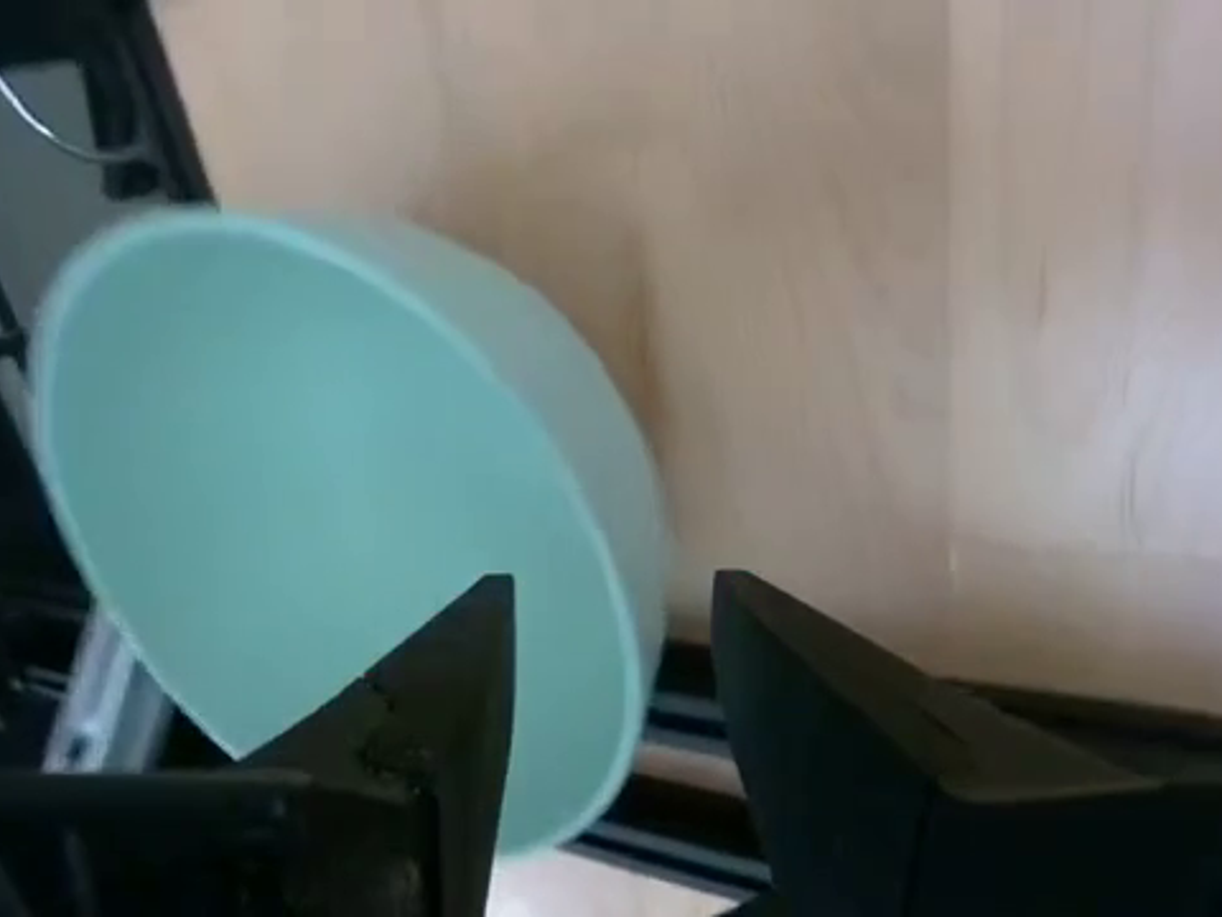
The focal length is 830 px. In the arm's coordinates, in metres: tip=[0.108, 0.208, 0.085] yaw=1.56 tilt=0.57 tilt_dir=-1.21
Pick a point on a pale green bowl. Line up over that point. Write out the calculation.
Pale green bowl: pixel (324, 497)
Spot straight below the gripper: (794, 366)
Gap right in the image: about -0.107 m
Gap up in the image: about -0.051 m
Image right, in the arm's axes = (cos(yaw), sin(yaw)) = (cos(1.56), sin(1.56)) = (0.011, 1.000)
Image up, in the arm's axes = (-sin(yaw), cos(yaw)) = (-1.000, 0.011)
Move = gap right * image right + gap up * image up = -0.107 * (0.011, 1.000) + (-0.051) * (-1.000, 0.011) = (0.050, -0.108) m
New position = tip + move = (0.108, 0.208) + (0.050, -0.108) = (0.158, 0.100) m
Length of the move = sqrt(0.050^2 + (-0.108)^2) = 0.119 m
Lined up before moving (within 0.02 m)? 0.119 >= 0.02, so no
